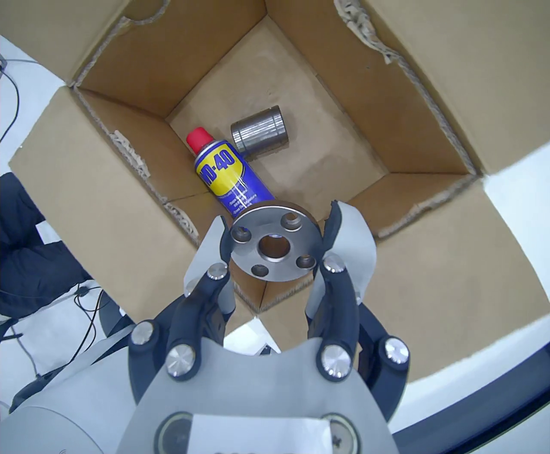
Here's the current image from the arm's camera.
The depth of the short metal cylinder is 27.3 centimetres.
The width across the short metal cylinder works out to 7.3 centimetres.
